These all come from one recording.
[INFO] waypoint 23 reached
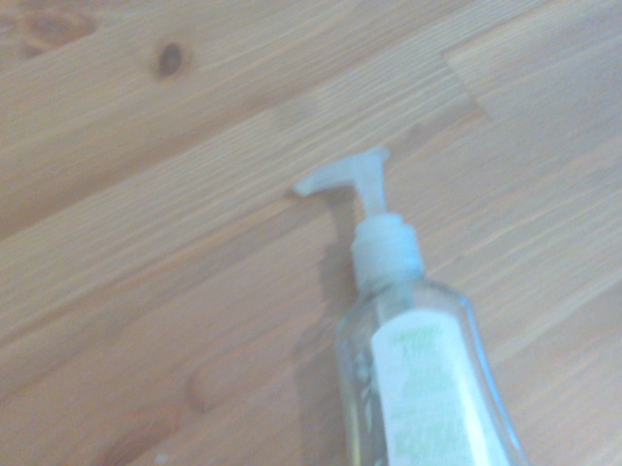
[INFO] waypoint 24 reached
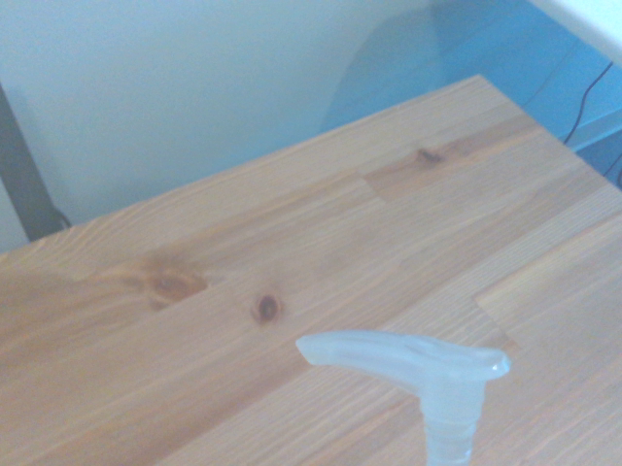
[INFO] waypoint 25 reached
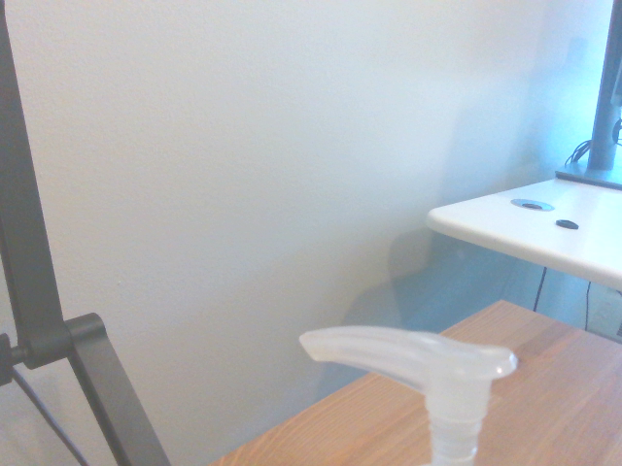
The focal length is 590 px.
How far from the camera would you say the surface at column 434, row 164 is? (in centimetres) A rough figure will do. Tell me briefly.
Roughly 100 cm.
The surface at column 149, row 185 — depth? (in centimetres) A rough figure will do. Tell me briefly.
That's 61 cm.
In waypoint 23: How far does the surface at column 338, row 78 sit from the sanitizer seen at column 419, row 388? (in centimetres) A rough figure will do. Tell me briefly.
Approximately 17 cm.
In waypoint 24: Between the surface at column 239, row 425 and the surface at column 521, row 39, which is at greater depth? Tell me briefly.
Probably the surface at column 521, row 39.
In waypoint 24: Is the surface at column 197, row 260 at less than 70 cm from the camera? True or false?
true
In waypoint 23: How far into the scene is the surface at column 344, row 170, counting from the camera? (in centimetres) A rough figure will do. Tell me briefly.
About 27 cm from the camera.
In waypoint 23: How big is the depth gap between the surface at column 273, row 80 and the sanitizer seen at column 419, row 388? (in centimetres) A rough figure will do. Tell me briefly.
10 cm farther.
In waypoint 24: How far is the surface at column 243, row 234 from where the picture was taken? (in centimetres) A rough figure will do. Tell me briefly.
40 cm or so.
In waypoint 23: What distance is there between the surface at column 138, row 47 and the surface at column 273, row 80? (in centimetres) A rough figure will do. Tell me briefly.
The distance is about 7 cm.
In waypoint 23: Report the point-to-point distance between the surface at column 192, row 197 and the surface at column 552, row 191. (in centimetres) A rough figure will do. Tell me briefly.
My estimate is 17 cm.
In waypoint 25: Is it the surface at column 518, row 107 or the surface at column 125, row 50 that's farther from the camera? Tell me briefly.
Probably the surface at column 518, row 107.
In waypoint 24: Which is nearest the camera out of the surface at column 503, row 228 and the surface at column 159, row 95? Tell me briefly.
That's the surface at column 503, row 228.
